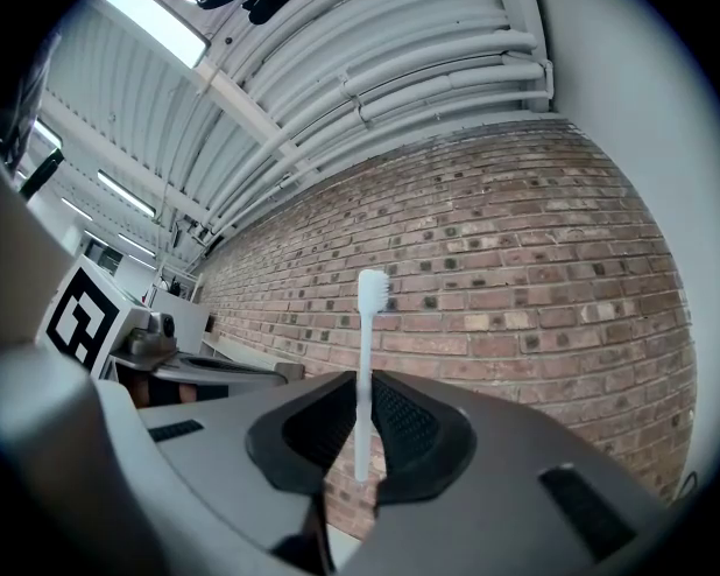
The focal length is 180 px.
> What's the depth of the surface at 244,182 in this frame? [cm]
127.9 cm
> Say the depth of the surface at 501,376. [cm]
31.9 cm
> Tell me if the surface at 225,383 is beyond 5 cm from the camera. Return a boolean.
true
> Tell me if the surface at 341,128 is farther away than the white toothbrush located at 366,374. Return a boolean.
true
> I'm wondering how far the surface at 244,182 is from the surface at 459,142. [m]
1.663 m
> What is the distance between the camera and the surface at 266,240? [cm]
127.5 cm
